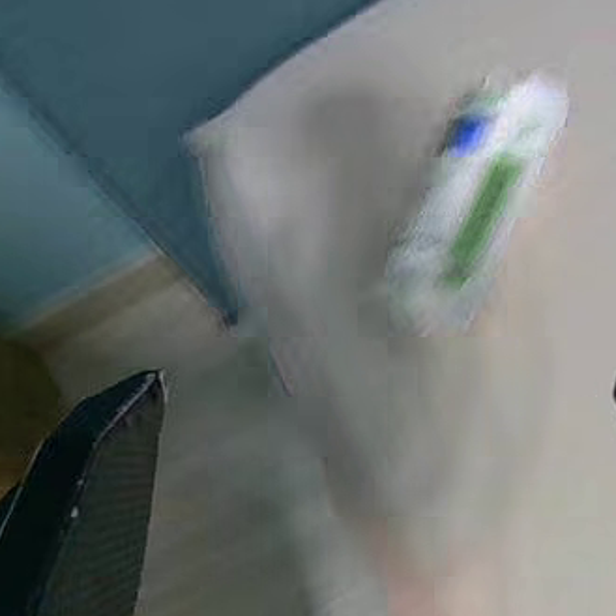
A gripper closing on the white-and-green tube needs an opening of about 4.6 centimetres.
From the lens, the white-and-green tube is about 36.1 centimetres away.
